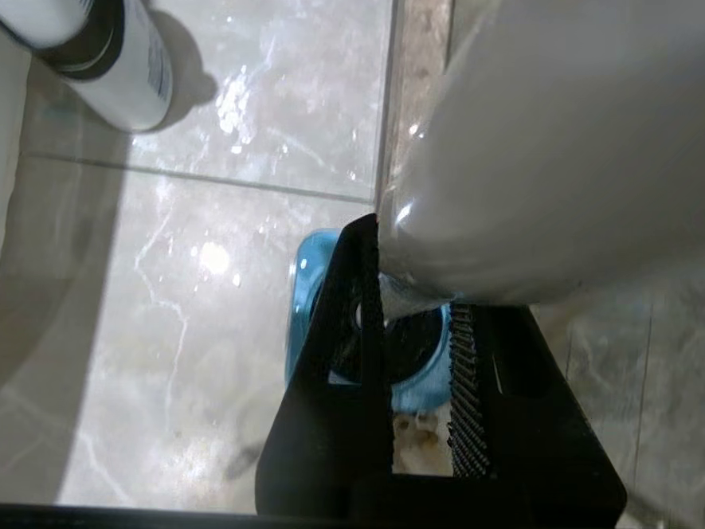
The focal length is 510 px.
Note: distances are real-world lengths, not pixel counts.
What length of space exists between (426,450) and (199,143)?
1.028 ft

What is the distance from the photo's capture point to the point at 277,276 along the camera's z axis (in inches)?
17.97

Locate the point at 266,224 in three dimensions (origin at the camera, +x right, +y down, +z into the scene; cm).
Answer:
(-7.5, -3.6, 45.4)

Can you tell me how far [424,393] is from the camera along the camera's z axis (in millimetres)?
299

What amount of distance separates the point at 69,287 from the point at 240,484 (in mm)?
220

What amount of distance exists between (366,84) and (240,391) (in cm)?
29.7

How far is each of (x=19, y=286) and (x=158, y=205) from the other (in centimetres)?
12.7

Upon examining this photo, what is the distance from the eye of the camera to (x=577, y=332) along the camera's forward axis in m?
0.475

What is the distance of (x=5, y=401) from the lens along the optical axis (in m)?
0.417

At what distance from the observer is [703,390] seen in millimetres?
487

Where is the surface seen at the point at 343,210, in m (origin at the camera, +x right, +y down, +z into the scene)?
(-0.008, -0.049, 0.467)

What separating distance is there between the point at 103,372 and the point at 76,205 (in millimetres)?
140

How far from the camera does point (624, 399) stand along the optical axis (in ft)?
1.562

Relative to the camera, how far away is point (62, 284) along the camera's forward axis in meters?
0.425

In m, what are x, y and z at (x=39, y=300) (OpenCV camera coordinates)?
(-0.254, 0.029, 0.421)

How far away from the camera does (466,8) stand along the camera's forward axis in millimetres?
438

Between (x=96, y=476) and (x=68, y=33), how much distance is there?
34.2 centimetres

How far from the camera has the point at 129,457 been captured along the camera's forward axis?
0.433 m
